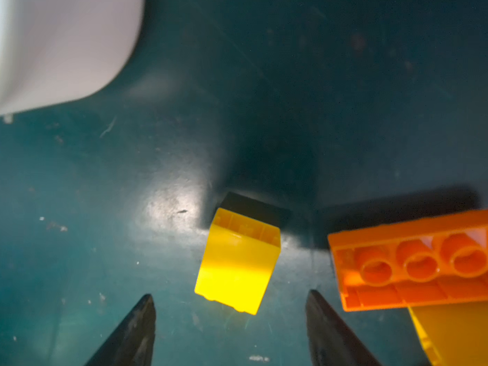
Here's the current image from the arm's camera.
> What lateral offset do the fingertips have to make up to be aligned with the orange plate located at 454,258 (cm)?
right by 8.8 centimetres
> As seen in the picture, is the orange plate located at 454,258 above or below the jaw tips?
above
